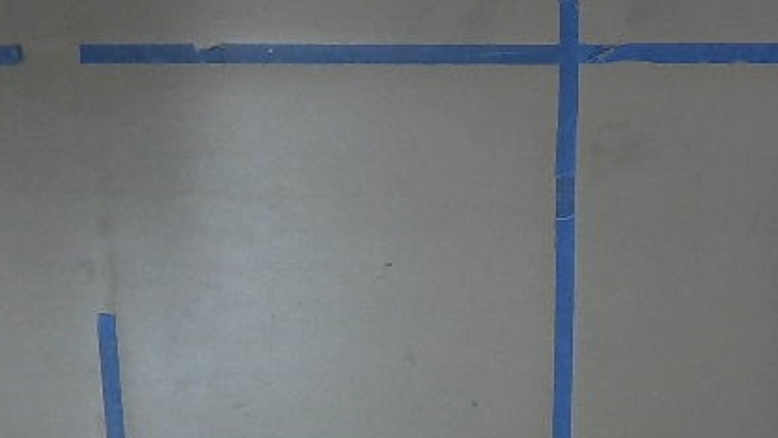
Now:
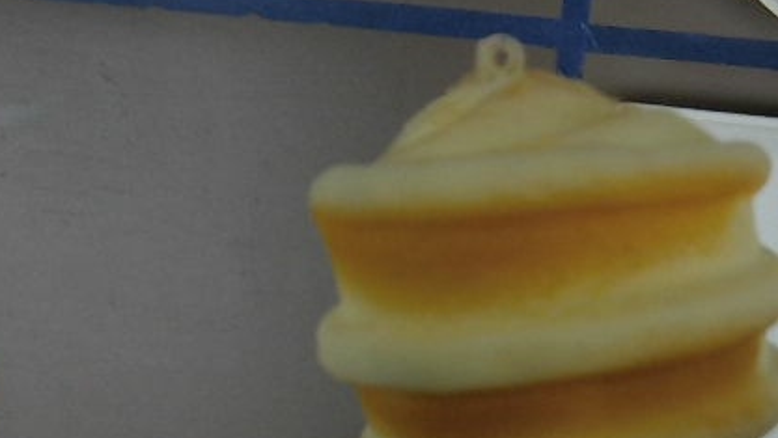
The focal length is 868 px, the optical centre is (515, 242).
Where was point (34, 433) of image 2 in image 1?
[610, 403]
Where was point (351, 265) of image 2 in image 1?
moved
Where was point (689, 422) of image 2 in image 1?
out of view
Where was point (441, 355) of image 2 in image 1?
out of view
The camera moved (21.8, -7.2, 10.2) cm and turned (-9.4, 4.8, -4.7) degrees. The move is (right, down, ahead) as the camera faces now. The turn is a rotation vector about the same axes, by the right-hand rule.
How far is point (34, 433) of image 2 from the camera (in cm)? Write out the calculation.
Same point in image 1: (610, 403)
Lens distortion: small
Without the rotation = (610, 403) rotated by (9.4, -4.8, 4.7) degrees = (528, 263)
Disparity in x = 528 - 34 = 494 px
Pixels from centre = 528 - 515 = 13 px
Depth = (focal length · move right - pixels from centre · move ahead) / disparity = (868 · 21.8 - 13 · 10.2) / 494 = (18922.4 - 132.6) / 494 = 18789.8 / 494 = 38.0 cm
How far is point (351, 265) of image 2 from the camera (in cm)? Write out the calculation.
Same point in image 1: it moved, so can't triangulate
Depth by eye ≈ 9.8 cm
